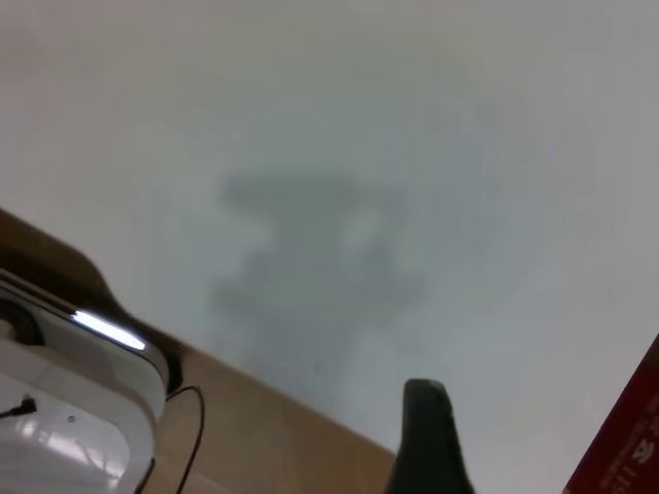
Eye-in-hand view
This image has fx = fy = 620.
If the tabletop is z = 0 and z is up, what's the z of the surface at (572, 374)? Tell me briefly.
It's 0 millimeters up.

